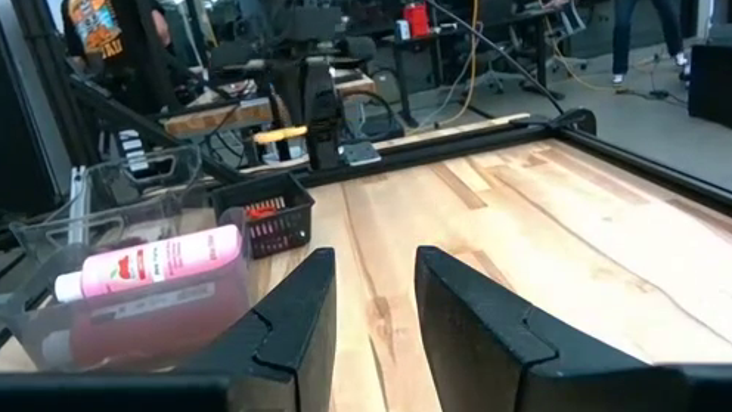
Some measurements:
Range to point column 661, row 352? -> 13.2 inches.
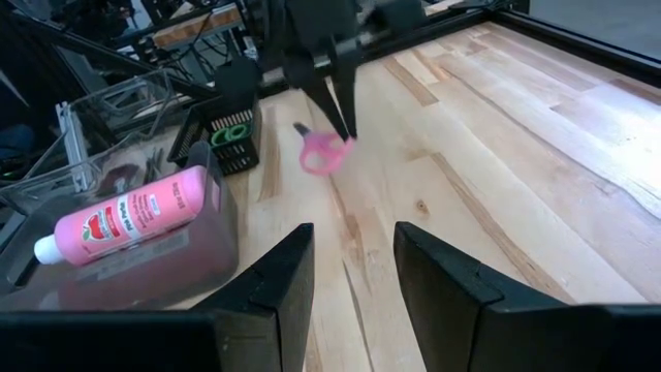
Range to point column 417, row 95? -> 18.4 inches.
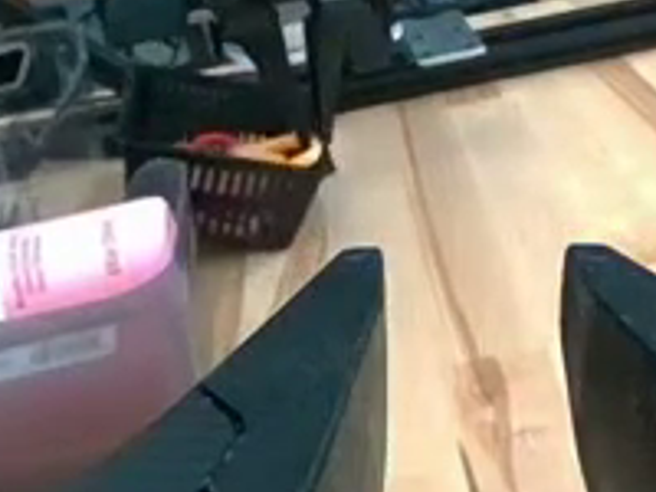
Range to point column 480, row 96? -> 29.1 inches.
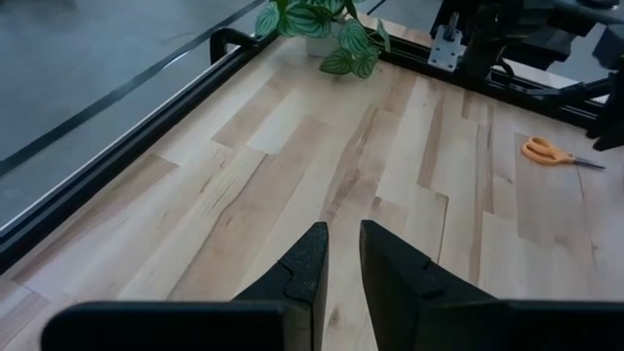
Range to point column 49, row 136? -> 56.5 inches.
